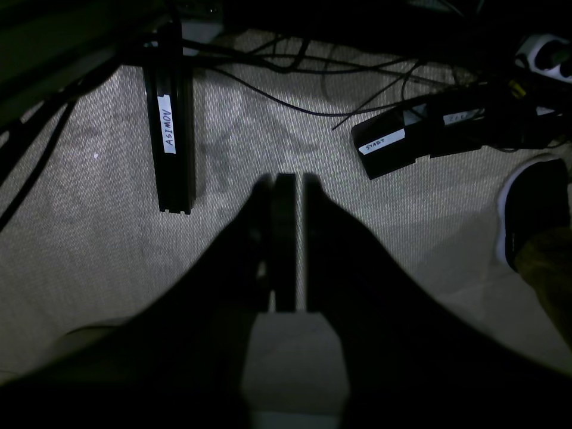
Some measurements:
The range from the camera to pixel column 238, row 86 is 55.9cm.
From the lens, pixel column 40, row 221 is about 74.7cm away.
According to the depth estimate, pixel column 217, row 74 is 54.8cm from the camera.
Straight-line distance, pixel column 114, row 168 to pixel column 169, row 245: 21.3cm.
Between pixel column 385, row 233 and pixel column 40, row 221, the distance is 76.4cm.
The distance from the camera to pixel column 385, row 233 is 75.8cm.
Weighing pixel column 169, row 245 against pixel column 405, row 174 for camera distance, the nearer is pixel column 405, row 174.
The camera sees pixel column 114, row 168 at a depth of 66.6cm.
